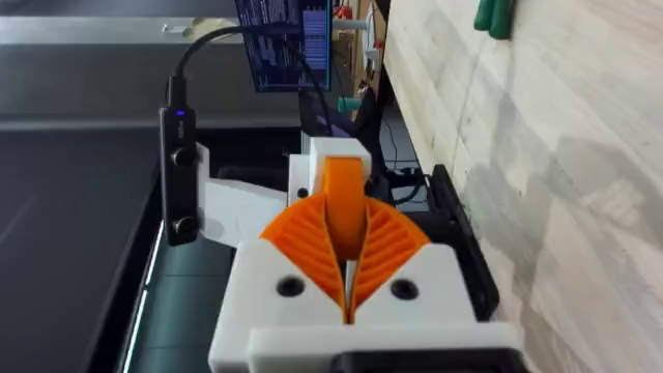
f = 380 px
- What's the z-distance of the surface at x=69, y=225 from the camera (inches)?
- 106.4 in
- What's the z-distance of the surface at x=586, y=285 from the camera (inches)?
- 9.9 in
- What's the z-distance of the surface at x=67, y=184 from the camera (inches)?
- 113.7 in
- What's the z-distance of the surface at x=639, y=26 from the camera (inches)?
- 8.2 in
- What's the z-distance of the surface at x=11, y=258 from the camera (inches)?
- 97.4 in
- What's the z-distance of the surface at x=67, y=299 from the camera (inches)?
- 94.4 in
